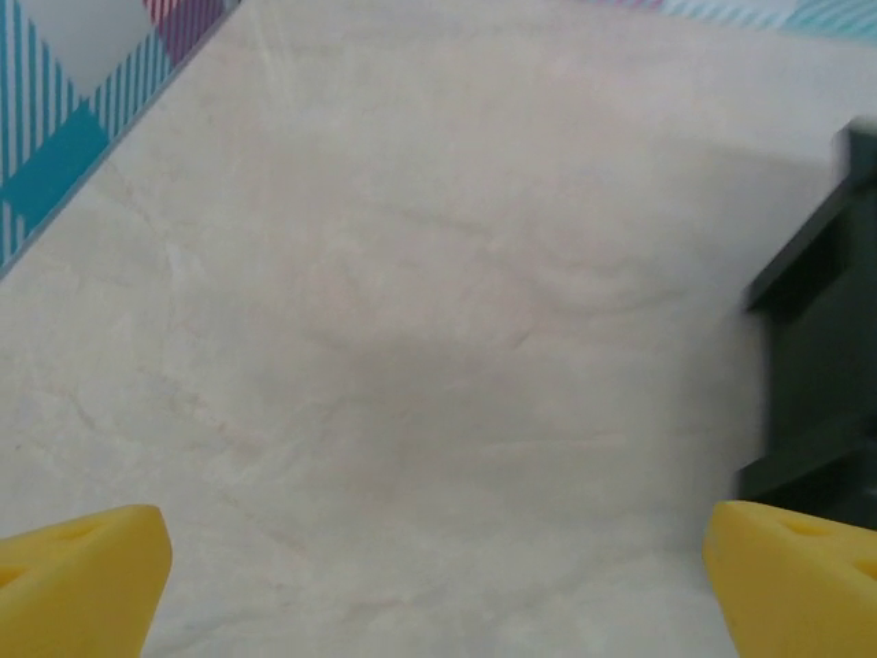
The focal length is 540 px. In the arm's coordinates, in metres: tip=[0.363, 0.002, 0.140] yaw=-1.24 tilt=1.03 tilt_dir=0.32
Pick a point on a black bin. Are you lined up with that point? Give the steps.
Black bin: at (822, 370)
Spot straight below the gripper: (429, 607)
Error right in the picture ≈ 0.136 m
Error up in the picture ≈ 0.066 m
Picture right, in the arm's axes = (cos(yaw), sin(yaw)) = (cos(-1.24), sin(-1.24)) = (0.325, -0.946)
Picture up, in the arm's axes = (-sin(yaw), cos(yaw)) = (0.946, 0.325)
Move = error right × picture right + error up × picture up = 0.136 × (0.325, -0.946) + 0.066 × (0.946, 0.325) = (0.107, -0.107) m
Goal = tip + move = (0.363, 0.002) + (0.107, -0.107) = (0.470, -0.105) m
Length of the move = √(0.107² + (-0.107)²) = 0.151 m
Lined up (within 0.02 m)? 0.151 ≥ 0.02, so no
